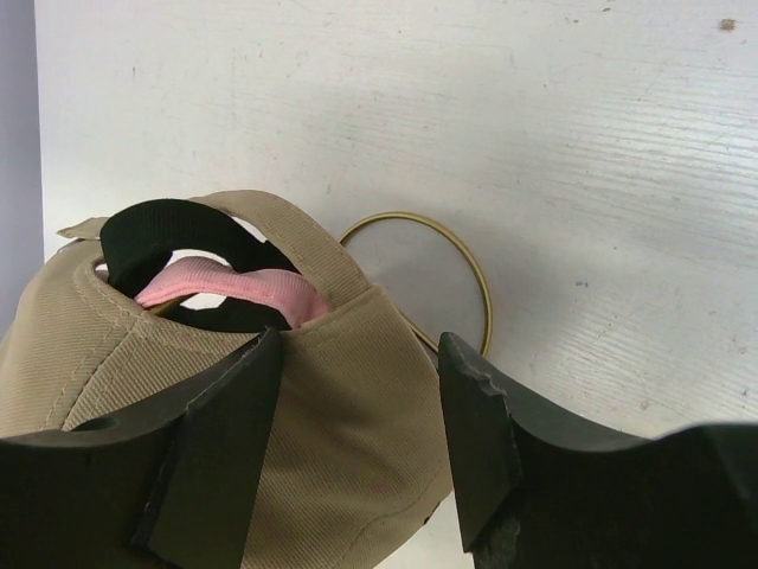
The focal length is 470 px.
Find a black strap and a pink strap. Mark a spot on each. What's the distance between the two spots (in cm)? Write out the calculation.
Black strap: pixel (140, 237), depth ≈ 13.1 cm
Pink strap: pixel (286, 291), depth ≈ 13.8 cm
Offset in the image plane ≈ 4.3 cm
Depth offset = 13.8 − 13.1 = 0.7 cm
Total distance = √(offset in the image plane² + depth offset²) = √(4.3² + 0.7²) = 4.4 cm
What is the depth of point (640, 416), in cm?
26.8
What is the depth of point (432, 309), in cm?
33.0
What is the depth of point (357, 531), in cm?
14.8
